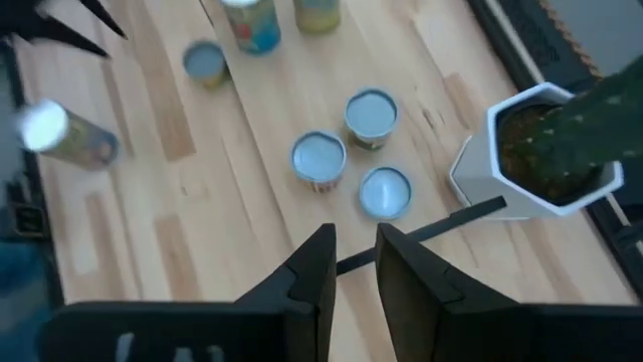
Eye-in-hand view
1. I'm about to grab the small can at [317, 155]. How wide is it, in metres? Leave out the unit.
0.064
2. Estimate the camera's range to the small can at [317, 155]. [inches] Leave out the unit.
15.3
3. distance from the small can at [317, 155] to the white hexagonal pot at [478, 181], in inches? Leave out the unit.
7.4
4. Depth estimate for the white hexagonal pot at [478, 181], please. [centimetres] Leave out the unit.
37.2
